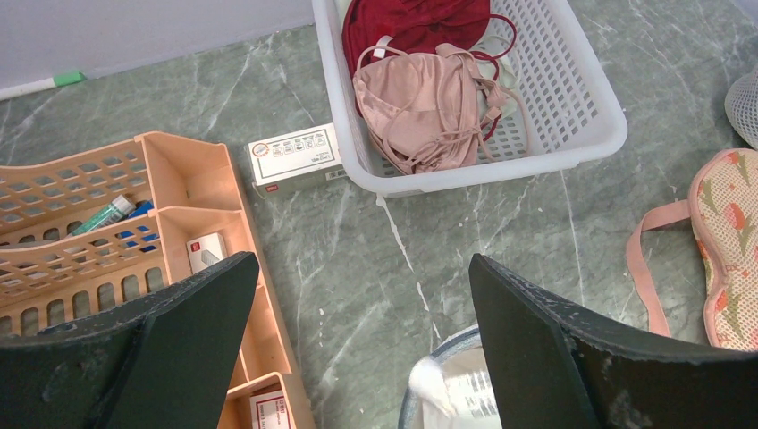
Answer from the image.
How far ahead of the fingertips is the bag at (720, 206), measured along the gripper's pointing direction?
170 mm
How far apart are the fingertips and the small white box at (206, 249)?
260 mm
